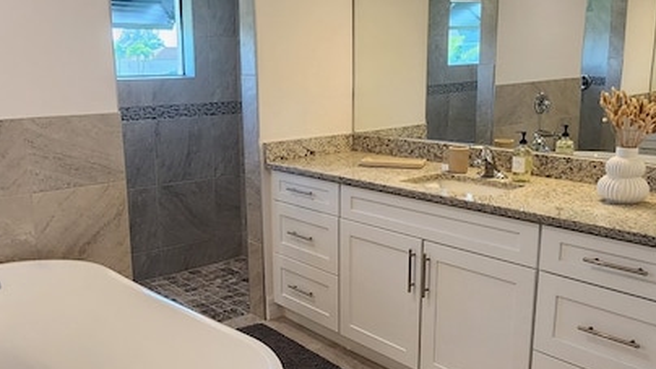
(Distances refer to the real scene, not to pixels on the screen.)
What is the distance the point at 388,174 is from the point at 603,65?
3.12 ft

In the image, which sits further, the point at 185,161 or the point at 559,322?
the point at 185,161

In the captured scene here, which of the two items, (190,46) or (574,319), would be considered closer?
(574,319)

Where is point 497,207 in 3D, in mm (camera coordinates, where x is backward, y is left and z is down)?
(-2130, -576, 79)

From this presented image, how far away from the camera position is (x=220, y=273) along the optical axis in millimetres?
4106

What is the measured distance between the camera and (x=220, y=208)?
167 inches

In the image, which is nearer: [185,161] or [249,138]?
[249,138]

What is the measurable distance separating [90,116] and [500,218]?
5.54 feet

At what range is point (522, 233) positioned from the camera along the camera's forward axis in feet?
6.84

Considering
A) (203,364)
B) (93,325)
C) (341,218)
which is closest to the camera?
(203,364)

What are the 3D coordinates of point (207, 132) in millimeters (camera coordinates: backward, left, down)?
(-4075, 818, -350)

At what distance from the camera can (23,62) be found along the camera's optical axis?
233cm

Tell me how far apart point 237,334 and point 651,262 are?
1.20 m

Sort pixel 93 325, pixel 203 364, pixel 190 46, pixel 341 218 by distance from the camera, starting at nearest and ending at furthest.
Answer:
pixel 203 364, pixel 93 325, pixel 341 218, pixel 190 46

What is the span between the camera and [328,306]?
9.59 feet

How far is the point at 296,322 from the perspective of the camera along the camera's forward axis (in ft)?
10.6

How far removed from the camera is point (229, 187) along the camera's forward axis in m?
4.28

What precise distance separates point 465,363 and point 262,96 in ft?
5.15

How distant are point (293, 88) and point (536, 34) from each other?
118 centimetres

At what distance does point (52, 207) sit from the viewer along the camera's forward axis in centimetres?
247

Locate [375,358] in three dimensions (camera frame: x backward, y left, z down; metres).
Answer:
(-2.81, -0.22, 0.80)

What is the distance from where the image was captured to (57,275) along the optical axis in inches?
91.9

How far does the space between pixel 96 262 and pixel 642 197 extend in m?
2.16
